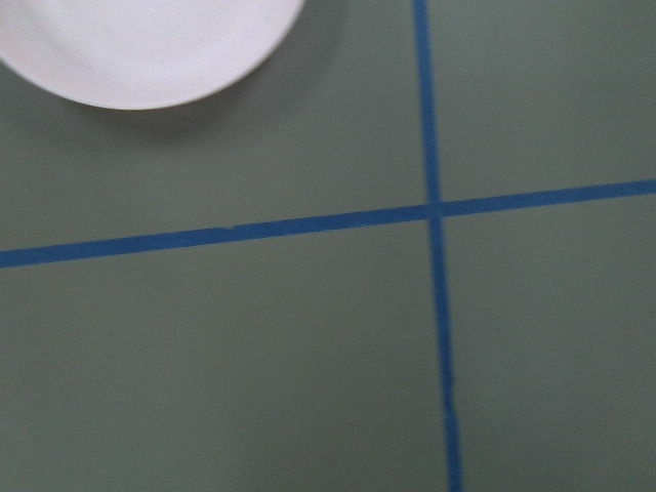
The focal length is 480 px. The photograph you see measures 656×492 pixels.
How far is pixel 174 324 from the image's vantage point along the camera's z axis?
0.295m

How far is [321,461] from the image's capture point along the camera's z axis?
0.309m

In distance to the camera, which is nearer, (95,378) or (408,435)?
(95,378)

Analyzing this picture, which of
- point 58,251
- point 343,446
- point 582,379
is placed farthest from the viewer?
point 582,379

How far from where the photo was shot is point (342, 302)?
12.18 inches

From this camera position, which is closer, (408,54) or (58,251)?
(58,251)

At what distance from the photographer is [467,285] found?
1.053 feet

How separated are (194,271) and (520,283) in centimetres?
21.7

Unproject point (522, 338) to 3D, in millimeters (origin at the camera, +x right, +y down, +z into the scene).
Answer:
(134, 62, 327)

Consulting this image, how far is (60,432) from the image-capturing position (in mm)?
286

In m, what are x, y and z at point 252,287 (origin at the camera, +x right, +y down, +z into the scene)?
(-0.048, 0.025, 0.301)

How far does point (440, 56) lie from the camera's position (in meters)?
0.315

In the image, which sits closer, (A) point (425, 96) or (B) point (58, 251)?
(B) point (58, 251)

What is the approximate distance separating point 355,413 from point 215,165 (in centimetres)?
18.3

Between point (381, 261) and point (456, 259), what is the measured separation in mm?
52

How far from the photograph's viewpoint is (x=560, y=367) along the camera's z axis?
33.2 cm

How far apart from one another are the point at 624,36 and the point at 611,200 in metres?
0.117

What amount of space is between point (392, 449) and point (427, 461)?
0.027m

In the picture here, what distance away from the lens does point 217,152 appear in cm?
29.7

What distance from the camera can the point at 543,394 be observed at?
0.330 metres

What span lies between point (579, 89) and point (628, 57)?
0.046 m

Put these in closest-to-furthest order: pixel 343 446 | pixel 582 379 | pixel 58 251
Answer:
pixel 58 251 < pixel 343 446 < pixel 582 379

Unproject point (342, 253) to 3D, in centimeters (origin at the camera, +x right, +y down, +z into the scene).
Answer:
(1.0, 0.4, 30.9)
